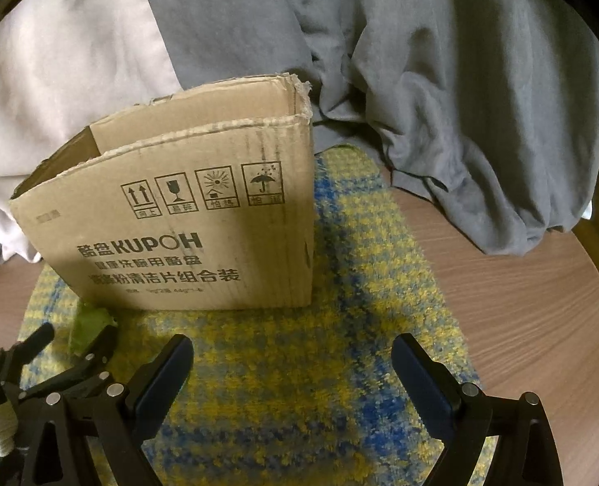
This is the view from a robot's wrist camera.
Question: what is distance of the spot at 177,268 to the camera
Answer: roughly 15.2 centimeters

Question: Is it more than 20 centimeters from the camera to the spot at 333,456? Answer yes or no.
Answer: no

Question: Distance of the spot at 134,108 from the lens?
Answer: roughly 19.3 centimeters

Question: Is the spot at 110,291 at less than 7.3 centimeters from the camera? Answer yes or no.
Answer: no

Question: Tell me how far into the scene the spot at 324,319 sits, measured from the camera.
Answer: roughly 19.3 centimeters

